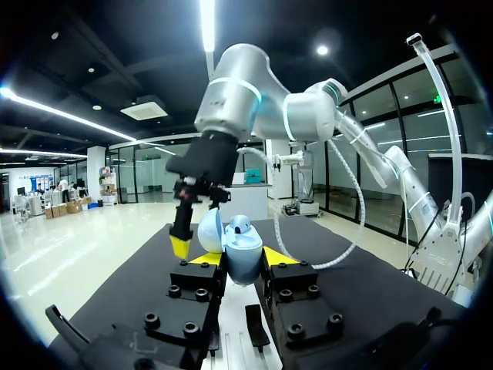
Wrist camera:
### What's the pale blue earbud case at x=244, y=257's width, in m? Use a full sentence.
The pale blue earbud case at x=244, y=257 measures 0.025 m across.

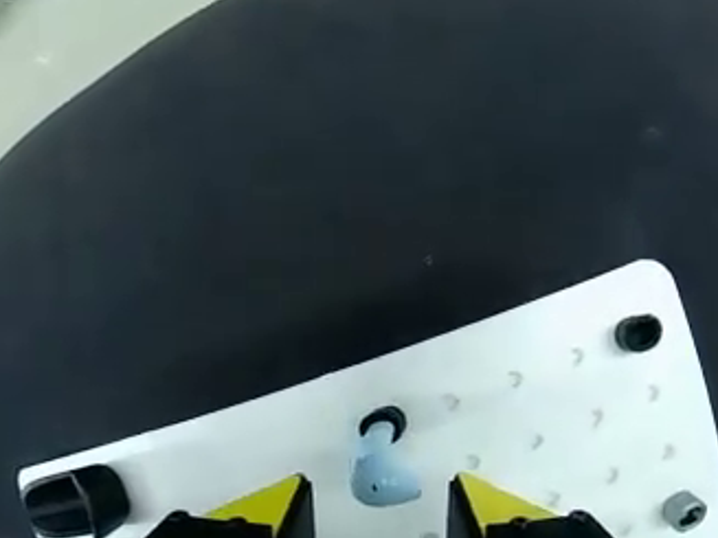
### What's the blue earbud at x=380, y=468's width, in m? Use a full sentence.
The blue earbud at x=380, y=468 measures 0.014 m across.

